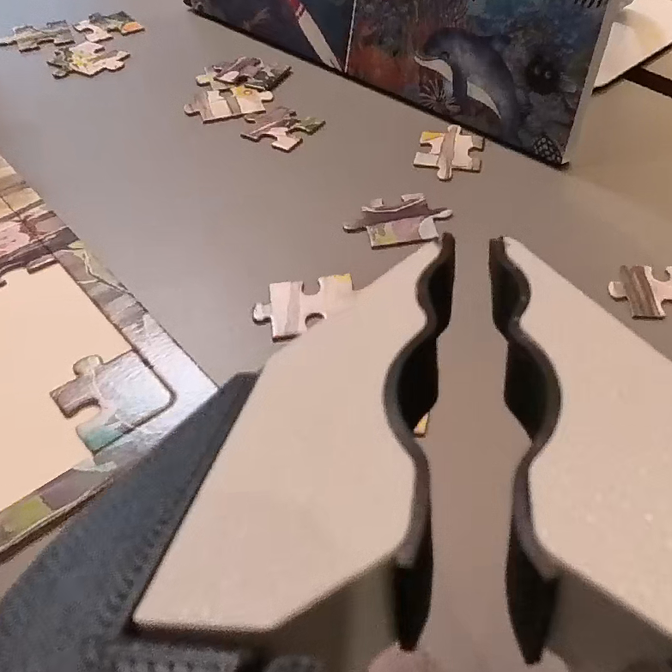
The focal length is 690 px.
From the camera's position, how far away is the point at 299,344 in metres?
0.104

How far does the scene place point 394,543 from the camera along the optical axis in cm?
7.3

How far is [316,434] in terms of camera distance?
8.8 centimetres

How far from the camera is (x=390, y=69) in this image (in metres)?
0.391

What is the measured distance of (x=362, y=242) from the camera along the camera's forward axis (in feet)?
1.035

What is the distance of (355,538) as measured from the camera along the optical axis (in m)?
0.074

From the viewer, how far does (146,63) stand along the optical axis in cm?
44.6

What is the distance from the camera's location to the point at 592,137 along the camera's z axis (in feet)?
1.163
